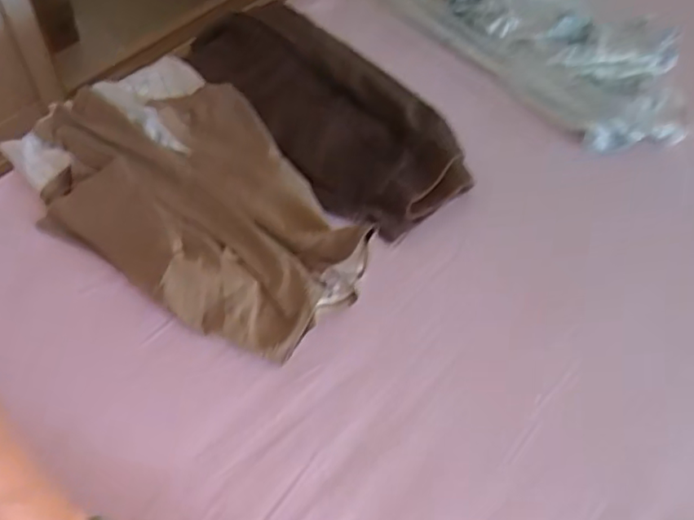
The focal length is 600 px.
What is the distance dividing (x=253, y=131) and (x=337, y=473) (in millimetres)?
372

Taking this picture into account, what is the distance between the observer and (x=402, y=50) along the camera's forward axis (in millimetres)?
800

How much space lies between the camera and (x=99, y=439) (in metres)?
0.504

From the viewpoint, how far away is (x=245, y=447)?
508 mm

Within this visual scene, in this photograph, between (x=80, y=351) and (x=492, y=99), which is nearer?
(x=80, y=351)

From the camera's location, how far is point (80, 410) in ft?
1.691

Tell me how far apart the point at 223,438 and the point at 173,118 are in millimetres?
363

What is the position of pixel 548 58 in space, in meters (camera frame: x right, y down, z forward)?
(0.244, -0.249, 0.779)

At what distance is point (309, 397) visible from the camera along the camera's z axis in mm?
542

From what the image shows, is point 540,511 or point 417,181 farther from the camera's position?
point 417,181

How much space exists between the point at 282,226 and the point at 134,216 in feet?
0.484

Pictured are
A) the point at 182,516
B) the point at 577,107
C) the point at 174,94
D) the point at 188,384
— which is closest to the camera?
the point at 182,516

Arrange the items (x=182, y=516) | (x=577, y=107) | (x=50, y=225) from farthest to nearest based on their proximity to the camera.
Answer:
(x=577, y=107), (x=50, y=225), (x=182, y=516)

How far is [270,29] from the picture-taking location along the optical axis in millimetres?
764

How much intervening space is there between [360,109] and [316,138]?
6.1 centimetres

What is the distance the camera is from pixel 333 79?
721 millimetres

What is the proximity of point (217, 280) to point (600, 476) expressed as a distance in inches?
14.94

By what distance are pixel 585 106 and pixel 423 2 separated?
248mm

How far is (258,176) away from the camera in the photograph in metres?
0.626

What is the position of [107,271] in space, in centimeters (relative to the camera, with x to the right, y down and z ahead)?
(-23.8, 1.1, 57.4)

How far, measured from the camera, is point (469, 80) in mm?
798

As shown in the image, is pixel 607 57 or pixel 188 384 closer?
pixel 188 384

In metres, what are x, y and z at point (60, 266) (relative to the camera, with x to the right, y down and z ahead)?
(-0.289, 0.007, 0.578)
